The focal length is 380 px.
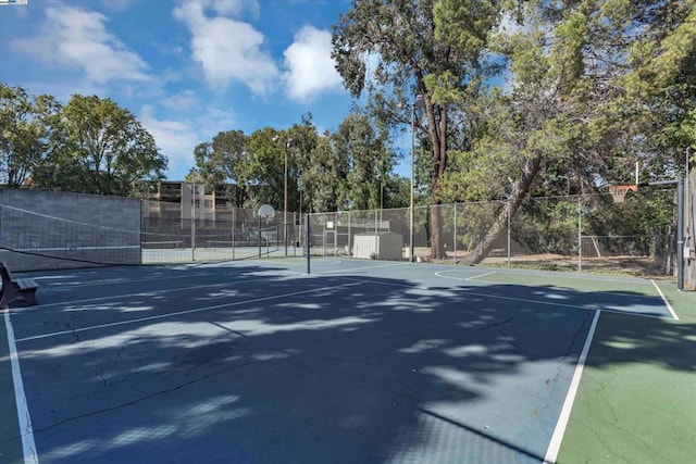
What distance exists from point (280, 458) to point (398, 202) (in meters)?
35.9

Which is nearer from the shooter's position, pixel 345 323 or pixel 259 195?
pixel 345 323

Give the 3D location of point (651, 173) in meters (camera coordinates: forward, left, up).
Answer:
(16.00, -12.88, 2.49)

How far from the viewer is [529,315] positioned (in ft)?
24.0

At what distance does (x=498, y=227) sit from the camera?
19.7 metres

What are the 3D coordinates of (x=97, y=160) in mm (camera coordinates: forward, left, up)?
(34219, 22714, 6504)

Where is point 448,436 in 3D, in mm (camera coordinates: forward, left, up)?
(2955, -787, -1600)

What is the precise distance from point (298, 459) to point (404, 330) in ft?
12.0

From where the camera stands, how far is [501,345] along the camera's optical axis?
17.5 ft

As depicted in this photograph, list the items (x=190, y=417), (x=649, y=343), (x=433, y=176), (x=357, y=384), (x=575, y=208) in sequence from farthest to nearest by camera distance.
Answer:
(x=433, y=176) > (x=575, y=208) > (x=649, y=343) > (x=357, y=384) > (x=190, y=417)

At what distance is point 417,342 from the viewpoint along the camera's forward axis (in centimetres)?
539

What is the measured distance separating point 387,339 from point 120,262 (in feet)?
51.9

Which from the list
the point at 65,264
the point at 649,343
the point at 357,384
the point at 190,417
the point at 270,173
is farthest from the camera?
the point at 270,173

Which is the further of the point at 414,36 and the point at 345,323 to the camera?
the point at 414,36

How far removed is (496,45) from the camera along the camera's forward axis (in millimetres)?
17297

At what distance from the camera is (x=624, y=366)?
15.0 feet

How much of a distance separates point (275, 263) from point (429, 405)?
1585cm

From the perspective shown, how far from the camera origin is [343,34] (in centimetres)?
2545

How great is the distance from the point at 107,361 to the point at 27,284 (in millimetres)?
5591

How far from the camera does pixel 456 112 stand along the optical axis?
23422 millimetres

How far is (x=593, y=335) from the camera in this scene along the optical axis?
19.5ft

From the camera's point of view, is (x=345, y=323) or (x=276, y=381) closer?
(x=276, y=381)

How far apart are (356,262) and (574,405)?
1657cm
